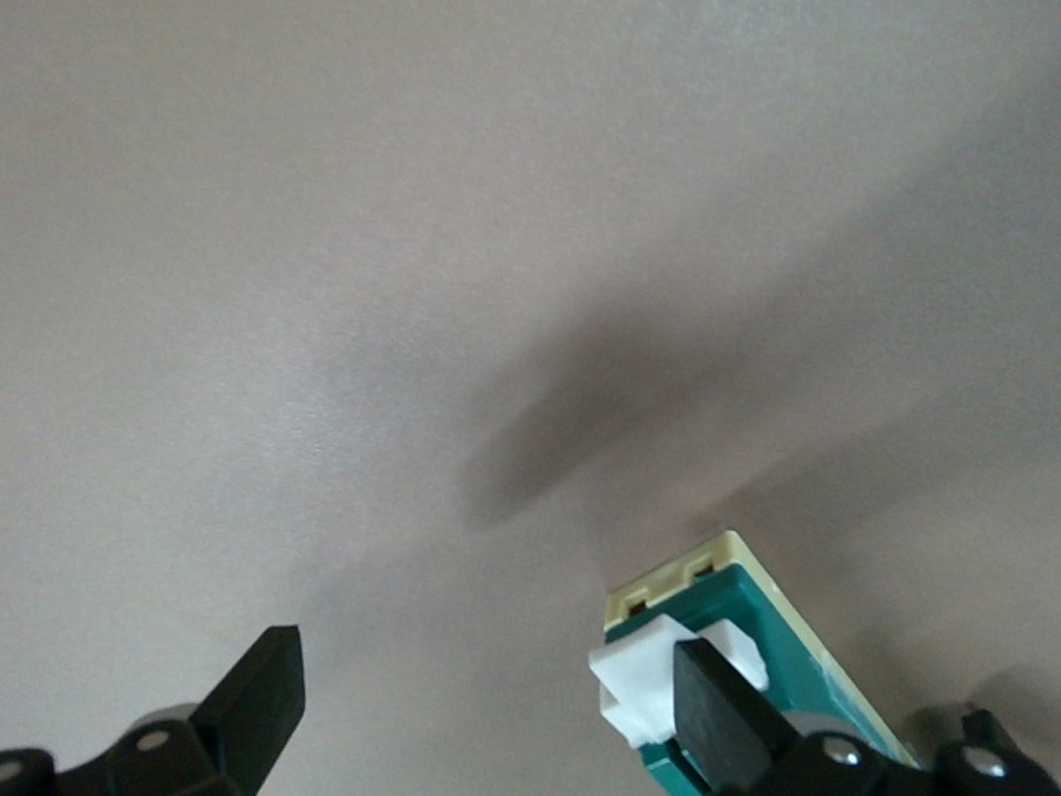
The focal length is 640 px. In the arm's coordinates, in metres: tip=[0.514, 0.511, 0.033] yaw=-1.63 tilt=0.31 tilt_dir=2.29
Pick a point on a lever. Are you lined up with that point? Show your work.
Lever: at (639, 680)
Spot straight below the gripper: (522, 561)
Error right in the image ≈ 0.038 m
Error up in the image ≈ -0.002 m
Image right, in the arm's axes = (cos(yaw), sin(yaw)) = (cos(-1.63), sin(-1.63)) = (-0.059, -0.998)
Image up, in the arm's axes = (-sin(yaw), cos(yaw)) = (0.998, -0.059)
Move = error right × image right + error up × image up = 0.038 × (-0.059, -0.998) + (-0.002) × (0.998, -0.059) = (-0.004, -0.038) m
Goal = tip + move = (0.514, 0.511) + (-0.004, -0.038) = (0.510, 0.473) m
Distance to move = √((-0.004)² + (-0.038)²) = 0.038 m
Lined up (within 0.02 m)? 0.038 ≥ 0.02, so no
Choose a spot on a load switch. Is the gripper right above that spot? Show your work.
Load switch: at (788, 629)
Spot straight below the gripper: (522, 561)
Error right in the image ≈ 0.075 m
Error up in the image ≈ -0.001 m
Image right, in the arm's axes = (cos(yaw), sin(yaw)) = (cos(-1.63), sin(-1.63)) = (-0.059, -0.998)
Image up, in the arm's axes = (-sin(yaw), cos(yaw)) = (0.998, -0.059)
Move = error right × image right + error up × image up = 0.075 × (-0.059, -0.998) + (-0.001) × (0.998, -0.059) = (-0.005, -0.075) m
Goal = tip + move = (0.514, 0.511) + (-0.005, -0.075) = (0.509, 0.436) m
Distance to move = √((-0.005)² + (-0.075)²) = 0.075 m
Lined up (within 0.02 m)? 0.075 ≥ 0.02, so no
